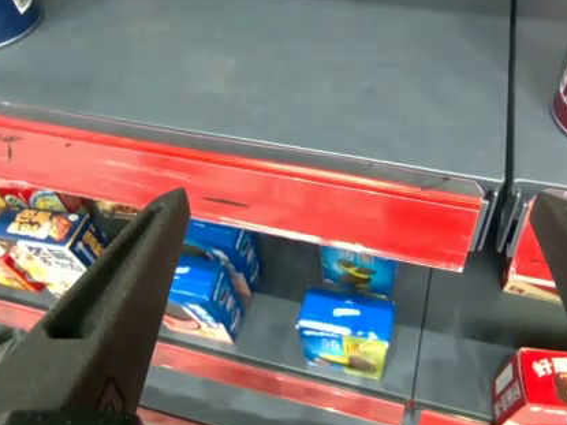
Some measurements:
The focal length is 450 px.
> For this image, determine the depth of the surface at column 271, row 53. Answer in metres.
0.268
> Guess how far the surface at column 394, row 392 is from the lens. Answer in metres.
0.523
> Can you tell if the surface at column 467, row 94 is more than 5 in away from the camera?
Yes.
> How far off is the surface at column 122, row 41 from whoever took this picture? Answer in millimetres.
294
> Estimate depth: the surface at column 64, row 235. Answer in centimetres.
54.5
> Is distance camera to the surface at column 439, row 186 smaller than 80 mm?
No.
